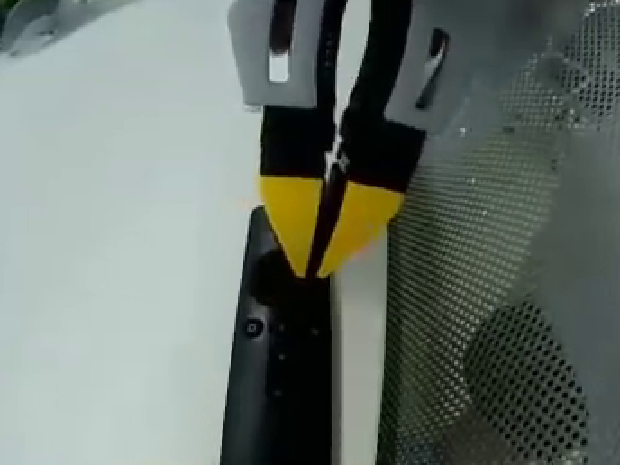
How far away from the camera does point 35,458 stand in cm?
10.2

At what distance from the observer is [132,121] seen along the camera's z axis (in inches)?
10.04

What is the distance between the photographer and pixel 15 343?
13.3 cm

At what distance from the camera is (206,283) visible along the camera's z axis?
168 mm

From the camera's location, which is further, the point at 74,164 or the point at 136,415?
the point at 74,164

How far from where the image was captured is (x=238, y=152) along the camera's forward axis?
0.771 ft

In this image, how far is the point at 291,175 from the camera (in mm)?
121

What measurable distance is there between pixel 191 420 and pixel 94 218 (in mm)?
127

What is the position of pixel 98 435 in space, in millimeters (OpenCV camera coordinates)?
(-82, 76, 115)

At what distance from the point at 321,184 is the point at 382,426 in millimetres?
98

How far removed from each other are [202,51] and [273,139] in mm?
302

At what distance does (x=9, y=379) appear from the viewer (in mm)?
121

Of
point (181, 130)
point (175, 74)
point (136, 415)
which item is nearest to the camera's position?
point (136, 415)

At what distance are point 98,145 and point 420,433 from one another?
0.263 meters

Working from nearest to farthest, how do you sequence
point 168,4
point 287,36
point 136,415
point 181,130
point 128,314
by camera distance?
point 287,36
point 136,415
point 128,314
point 181,130
point 168,4

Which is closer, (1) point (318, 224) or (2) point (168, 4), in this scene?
(1) point (318, 224)

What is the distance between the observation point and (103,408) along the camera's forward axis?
12.3 centimetres

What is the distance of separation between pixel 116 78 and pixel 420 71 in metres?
0.311

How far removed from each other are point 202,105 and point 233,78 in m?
0.053

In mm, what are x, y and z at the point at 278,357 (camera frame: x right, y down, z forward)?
(-11, 45, 131)

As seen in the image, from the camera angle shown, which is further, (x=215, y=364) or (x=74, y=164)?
(x=74, y=164)

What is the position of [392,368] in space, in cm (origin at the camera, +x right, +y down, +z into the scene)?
(3.7, 5.8, 15.6)

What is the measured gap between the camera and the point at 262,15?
3.78 inches
